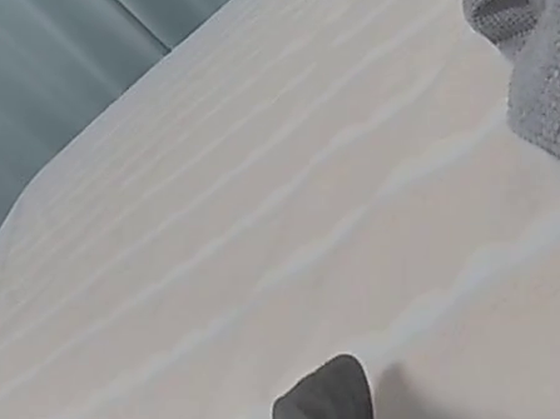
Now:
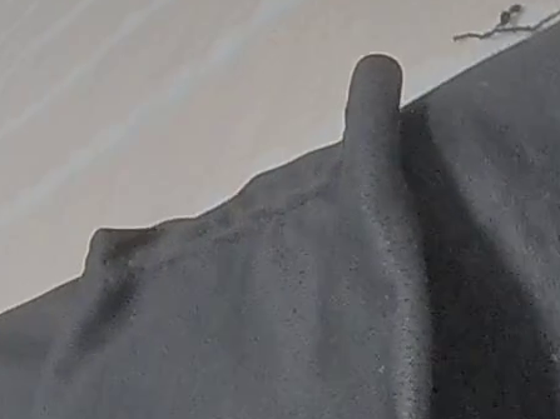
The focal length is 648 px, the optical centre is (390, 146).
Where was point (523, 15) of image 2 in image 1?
out of view
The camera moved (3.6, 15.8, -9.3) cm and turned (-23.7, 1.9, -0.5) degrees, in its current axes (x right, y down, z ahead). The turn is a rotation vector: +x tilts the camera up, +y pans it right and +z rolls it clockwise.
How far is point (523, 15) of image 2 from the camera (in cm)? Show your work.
Same point in image 1: out of view, so can't triangulate
Estimated depth ≈ 16.2 cm
